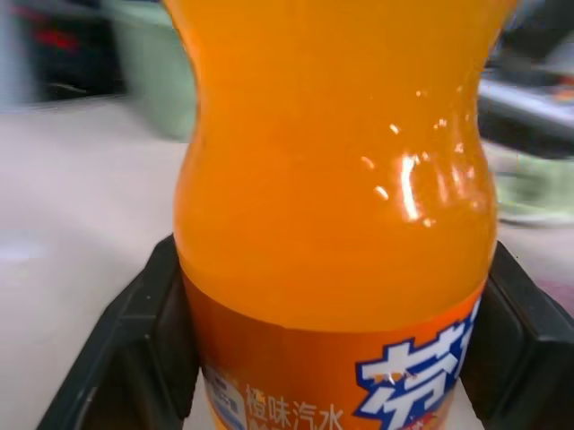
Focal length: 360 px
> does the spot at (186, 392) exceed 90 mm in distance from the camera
No
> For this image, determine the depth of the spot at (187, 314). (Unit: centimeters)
6.8 cm
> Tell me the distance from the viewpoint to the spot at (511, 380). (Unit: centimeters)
5.8 cm
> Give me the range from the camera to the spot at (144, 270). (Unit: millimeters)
68 mm
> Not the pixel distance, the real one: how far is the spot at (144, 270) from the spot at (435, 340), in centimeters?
5.3 cm
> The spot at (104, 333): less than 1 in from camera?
No
